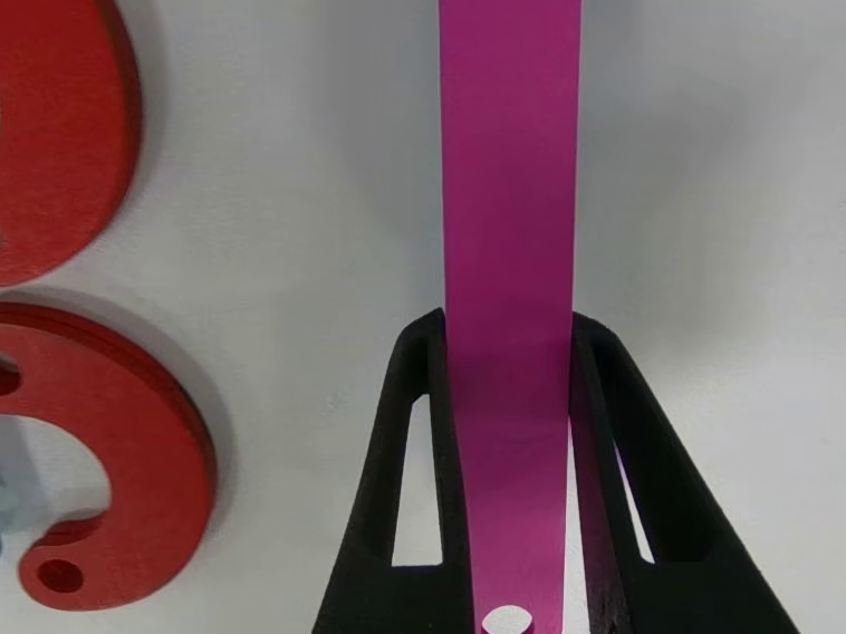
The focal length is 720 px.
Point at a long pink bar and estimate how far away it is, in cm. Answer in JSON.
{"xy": [509, 194], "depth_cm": 10.6}
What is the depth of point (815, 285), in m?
0.140
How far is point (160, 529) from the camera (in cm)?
15.2
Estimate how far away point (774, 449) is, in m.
0.156
